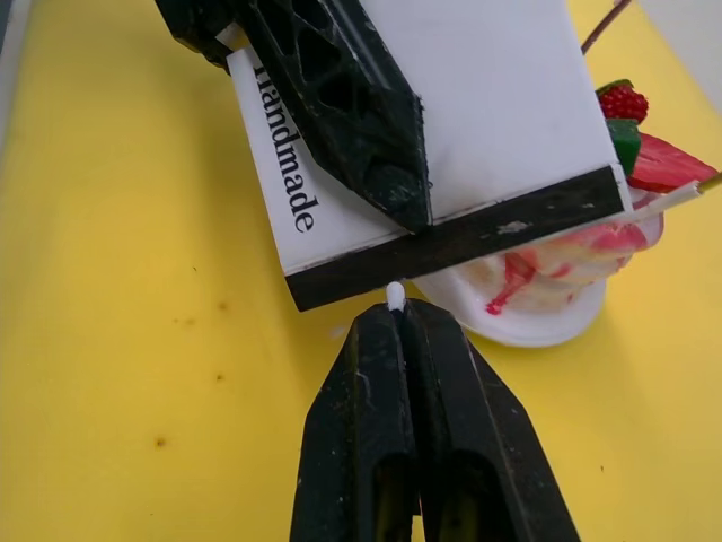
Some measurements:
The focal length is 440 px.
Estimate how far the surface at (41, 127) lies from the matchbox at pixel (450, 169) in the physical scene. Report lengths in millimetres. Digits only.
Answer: 188
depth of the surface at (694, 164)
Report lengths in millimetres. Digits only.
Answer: 159
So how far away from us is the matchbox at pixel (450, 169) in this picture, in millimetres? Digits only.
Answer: 101
